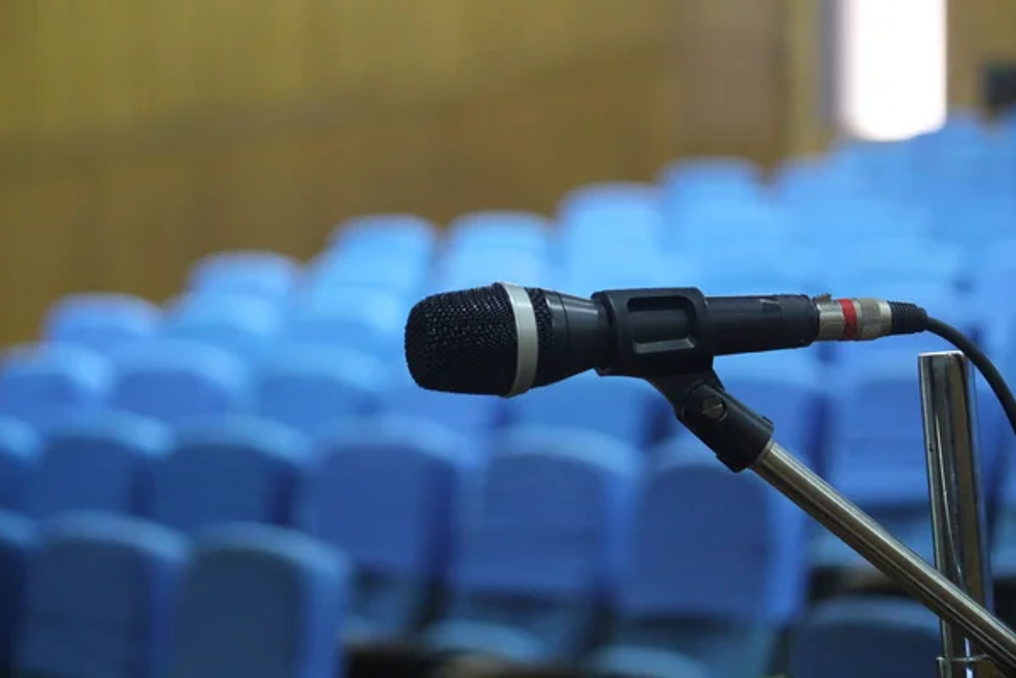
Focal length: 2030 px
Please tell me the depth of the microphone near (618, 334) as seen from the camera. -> 35.3 in
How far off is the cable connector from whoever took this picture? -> 37.8 in
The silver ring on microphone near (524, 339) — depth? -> 34.7 in
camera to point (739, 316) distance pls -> 36.5 in
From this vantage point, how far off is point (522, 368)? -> 34.7 in
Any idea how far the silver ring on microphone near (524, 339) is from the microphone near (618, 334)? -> 1.8 in
